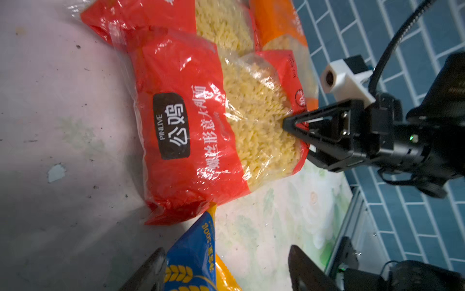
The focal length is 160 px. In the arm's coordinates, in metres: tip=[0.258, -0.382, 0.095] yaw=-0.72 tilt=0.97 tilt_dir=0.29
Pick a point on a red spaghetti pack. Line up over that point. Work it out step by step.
Red spaghetti pack: at (217, 96)
Spot straight below the gripper: (202, 247)
Error right in the image ≈ 0.011 m
Error up in the image ≈ 0.121 m
Image right, in the arm's axes = (cos(yaw), sin(yaw)) = (cos(-0.72), sin(-0.72)) = (0.752, -0.659)
Image up, in the arm's axes = (-sin(yaw), cos(yaw)) = (0.659, 0.752)
Move = error right · image right + error up · image up = 0.011 · (0.752, -0.659) + 0.121 · (0.659, 0.752) = (0.088, 0.084) m
New position = tip + move = (0.258, -0.382) + (0.088, 0.084) = (0.346, -0.298) m
Distance to move = √(0.088² + 0.084²) = 0.122 m
Lined up to begin with (within 0.02 m)? 0.122 ≥ 0.02, so no
